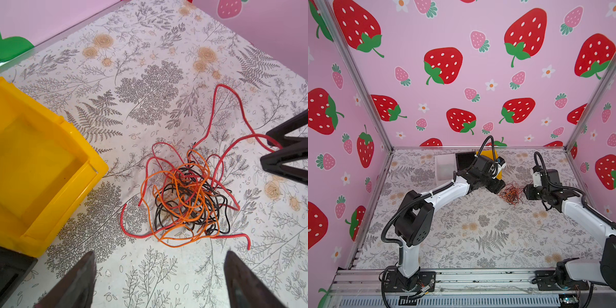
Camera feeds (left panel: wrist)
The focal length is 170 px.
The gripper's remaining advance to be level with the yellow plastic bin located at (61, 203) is 0.095 m.
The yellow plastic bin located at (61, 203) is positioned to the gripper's left.
